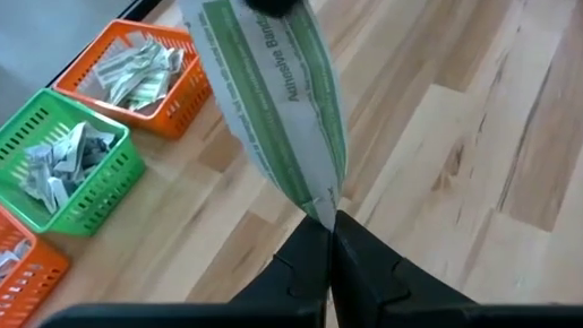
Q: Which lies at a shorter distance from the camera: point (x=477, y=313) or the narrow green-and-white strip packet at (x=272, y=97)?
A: point (x=477, y=313)
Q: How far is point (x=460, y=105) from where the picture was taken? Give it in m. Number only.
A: 0.333
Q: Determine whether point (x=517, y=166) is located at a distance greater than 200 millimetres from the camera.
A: yes
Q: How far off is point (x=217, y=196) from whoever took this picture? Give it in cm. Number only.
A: 34.4
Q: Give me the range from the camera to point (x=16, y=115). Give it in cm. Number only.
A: 38.2
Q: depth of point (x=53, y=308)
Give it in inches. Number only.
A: 12.7
